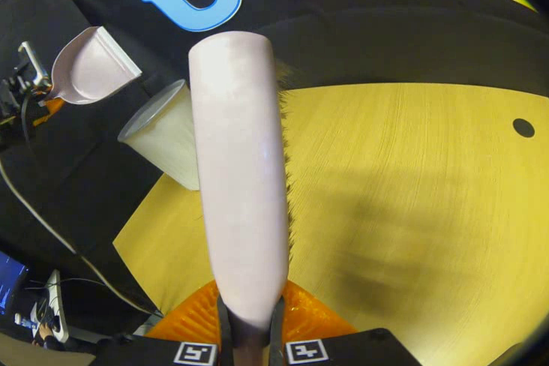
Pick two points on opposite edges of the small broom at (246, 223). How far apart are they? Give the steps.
True size ≈ 3.5 cm
Opposite edges: (205, 227), (287, 220)
Size in pixels = √((287 − 205)² + (227 − 220)²) = 82 px
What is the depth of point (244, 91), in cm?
8.8
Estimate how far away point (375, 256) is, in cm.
29.6
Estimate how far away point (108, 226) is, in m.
1.08
